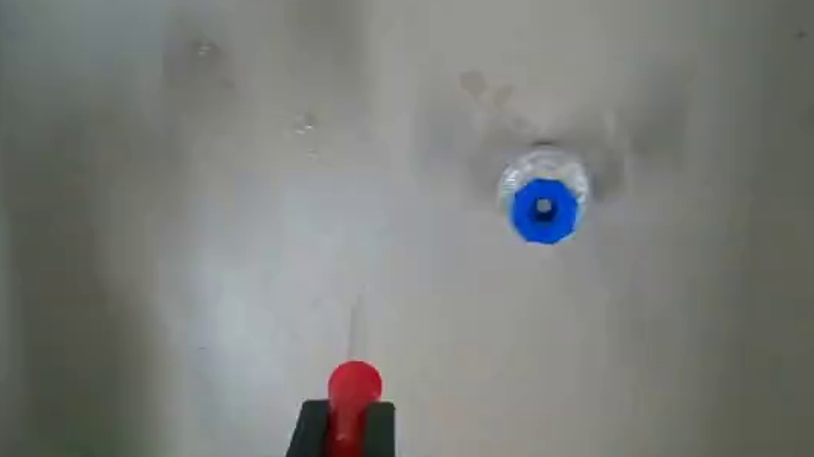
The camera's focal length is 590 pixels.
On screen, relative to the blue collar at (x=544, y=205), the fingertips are lower.
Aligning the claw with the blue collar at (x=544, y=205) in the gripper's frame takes 9.7cm to the right and 4.5cm up.
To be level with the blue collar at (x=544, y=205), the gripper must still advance 17.6cm.
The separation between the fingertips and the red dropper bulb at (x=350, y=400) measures 1.0cm.
